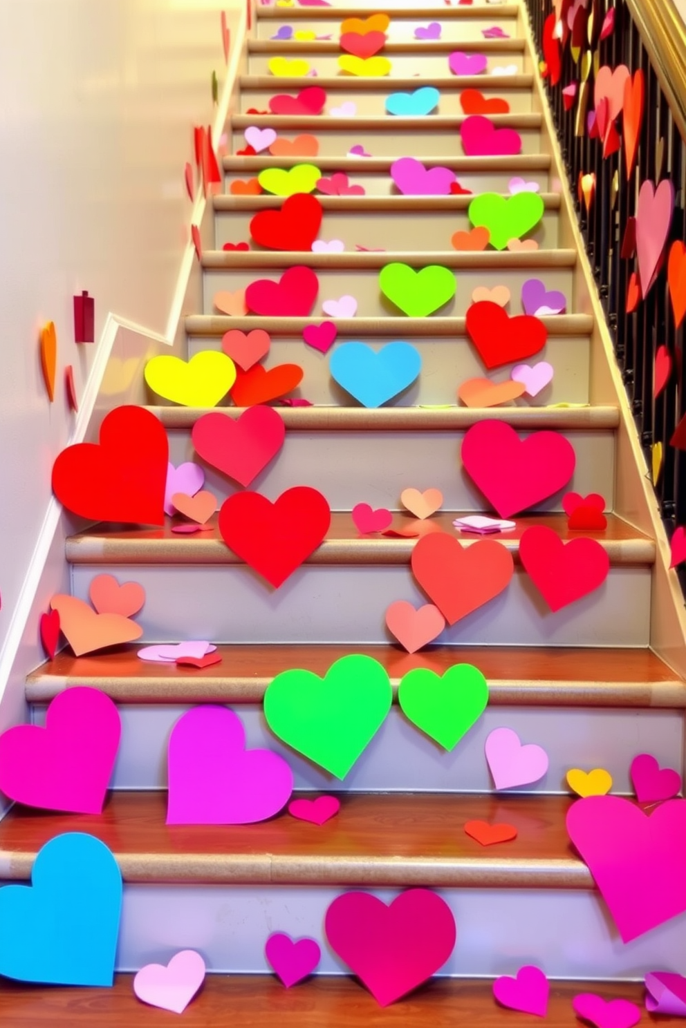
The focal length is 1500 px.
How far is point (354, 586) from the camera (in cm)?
253.8
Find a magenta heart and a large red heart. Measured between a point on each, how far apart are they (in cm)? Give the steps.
Magenta heart: pixel (221, 772), depth ≈ 230.3 cm
Large red heart: pixel (116, 470), depth ≈ 262.1 cm
Gap across the image ≈ 51.9 cm
Depth gap = 262.1 - 230.3 = 31.8 cm
Straight-line distance = √(gap across the image² + depth gap²) = √(51.9² + 31.8²) = 60.9 cm
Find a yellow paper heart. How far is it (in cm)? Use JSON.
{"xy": [191, 378], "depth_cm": 301.9}
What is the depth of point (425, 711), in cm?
232.3
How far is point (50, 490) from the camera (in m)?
2.546
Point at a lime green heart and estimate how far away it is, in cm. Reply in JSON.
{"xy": [330, 710], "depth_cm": 231.8}
